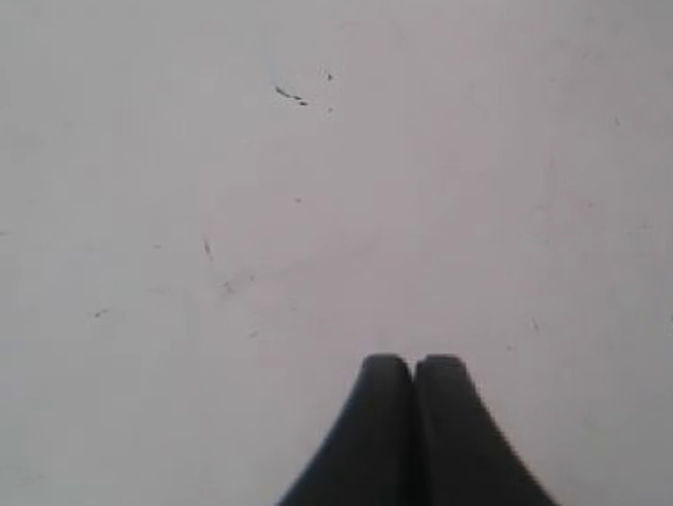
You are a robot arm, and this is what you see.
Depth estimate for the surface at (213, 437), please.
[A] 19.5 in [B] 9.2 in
B
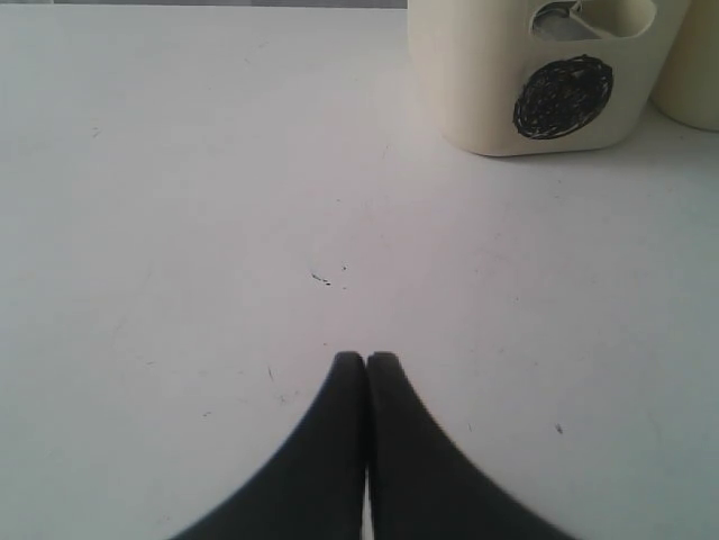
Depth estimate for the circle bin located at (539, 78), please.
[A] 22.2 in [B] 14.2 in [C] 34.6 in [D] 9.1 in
B
